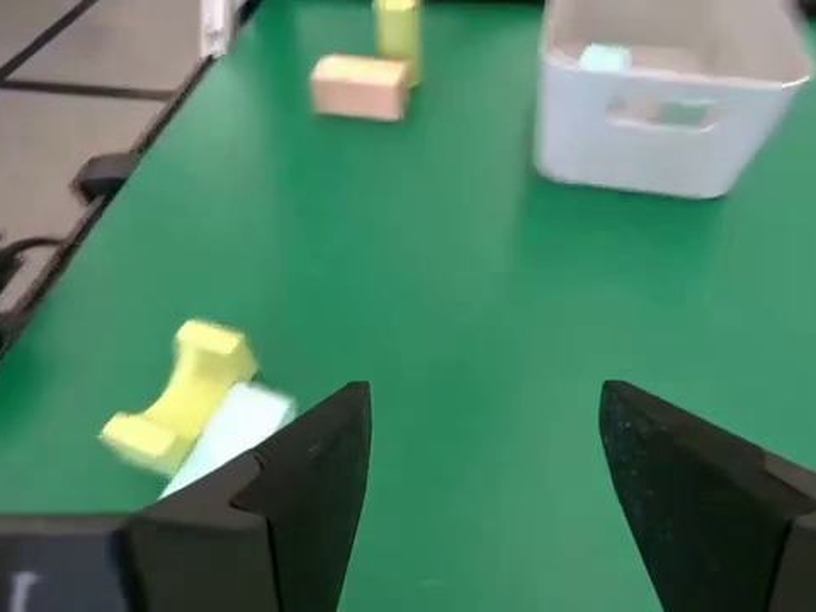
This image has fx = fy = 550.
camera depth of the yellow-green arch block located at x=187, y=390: 9.4 in
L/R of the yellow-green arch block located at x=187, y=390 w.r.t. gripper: left
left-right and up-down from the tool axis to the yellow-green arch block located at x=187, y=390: left by 4.6 in and down by 2.4 in
